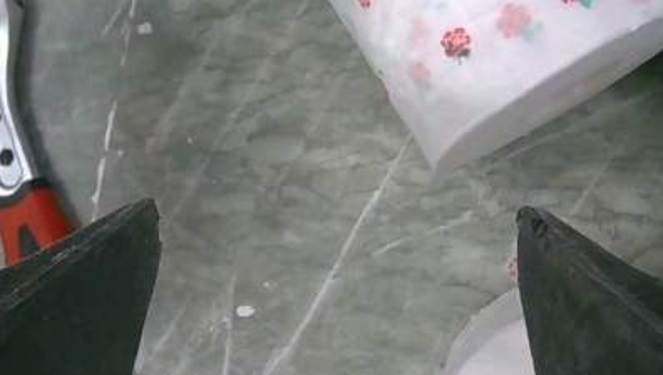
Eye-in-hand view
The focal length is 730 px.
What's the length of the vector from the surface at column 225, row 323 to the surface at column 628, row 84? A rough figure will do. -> about 0.20 metres
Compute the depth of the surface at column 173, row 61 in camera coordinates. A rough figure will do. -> about 0.35 metres
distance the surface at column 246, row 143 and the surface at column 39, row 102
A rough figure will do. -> about 0.11 metres
